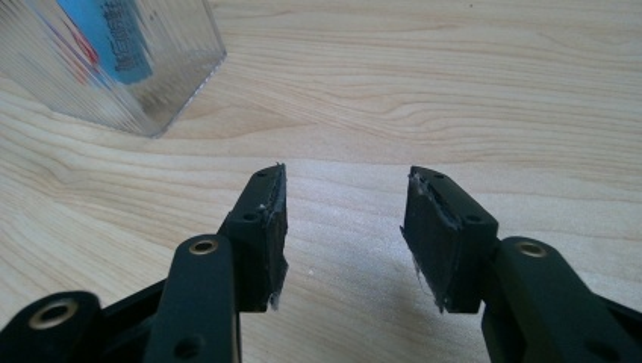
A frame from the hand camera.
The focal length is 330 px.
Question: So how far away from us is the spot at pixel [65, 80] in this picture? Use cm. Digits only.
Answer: 16.6

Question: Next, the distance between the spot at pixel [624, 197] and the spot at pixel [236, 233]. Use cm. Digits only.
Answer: 14.7

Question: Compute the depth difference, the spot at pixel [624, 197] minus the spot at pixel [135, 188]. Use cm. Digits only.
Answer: -4.1

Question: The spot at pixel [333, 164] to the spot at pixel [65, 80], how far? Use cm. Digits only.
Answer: 14.3

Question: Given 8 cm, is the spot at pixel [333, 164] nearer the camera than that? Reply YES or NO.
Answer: NO

